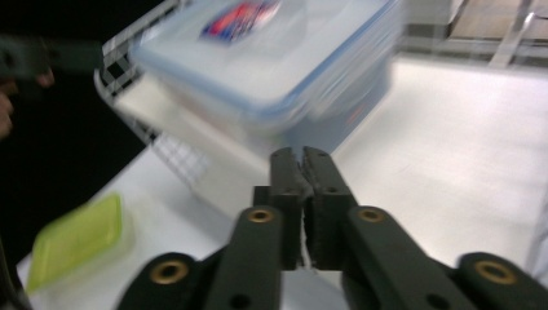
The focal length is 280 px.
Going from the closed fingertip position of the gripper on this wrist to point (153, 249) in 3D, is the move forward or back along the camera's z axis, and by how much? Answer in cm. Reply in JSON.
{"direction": "forward", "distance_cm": 32.4}

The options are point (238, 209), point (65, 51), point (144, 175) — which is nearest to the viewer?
point (65, 51)

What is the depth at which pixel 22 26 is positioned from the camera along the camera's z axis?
0.80m

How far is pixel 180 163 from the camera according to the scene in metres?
0.54

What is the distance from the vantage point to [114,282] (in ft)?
1.38

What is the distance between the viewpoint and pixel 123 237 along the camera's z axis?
47.1 cm

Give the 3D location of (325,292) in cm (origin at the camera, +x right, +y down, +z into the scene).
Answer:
(6.0, 16.0, 32.3)

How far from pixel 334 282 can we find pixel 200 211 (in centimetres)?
23.6

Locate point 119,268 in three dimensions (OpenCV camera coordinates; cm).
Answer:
(-23.9, 17.6, 43.4)

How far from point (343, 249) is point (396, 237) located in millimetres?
17

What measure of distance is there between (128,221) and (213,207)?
166mm

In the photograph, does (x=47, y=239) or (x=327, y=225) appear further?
(x=47, y=239)

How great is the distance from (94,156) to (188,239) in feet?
2.17

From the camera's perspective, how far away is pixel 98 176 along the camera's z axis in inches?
36.51

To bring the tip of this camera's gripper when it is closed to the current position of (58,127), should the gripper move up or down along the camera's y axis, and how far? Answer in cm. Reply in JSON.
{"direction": "up", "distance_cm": 8.7}

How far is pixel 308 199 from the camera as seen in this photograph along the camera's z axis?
83 millimetres

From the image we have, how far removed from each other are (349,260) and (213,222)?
1.271 ft

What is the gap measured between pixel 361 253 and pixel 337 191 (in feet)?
0.07

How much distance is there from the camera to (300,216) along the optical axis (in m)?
0.08

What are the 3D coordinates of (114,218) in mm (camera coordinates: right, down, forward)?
(-251, 102, 442)

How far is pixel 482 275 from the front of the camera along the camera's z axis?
0.171 feet

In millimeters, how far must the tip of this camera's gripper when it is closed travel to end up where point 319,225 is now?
38

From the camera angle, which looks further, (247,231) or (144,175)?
(144,175)

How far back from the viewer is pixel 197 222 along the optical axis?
1.453 feet

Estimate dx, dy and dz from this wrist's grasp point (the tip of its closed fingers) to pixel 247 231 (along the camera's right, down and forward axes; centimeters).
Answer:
(-1.5, 1.1, -4.8)

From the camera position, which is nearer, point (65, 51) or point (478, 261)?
point (478, 261)

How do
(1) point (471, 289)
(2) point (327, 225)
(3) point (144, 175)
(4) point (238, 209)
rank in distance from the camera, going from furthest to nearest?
(3) point (144, 175)
(4) point (238, 209)
(2) point (327, 225)
(1) point (471, 289)
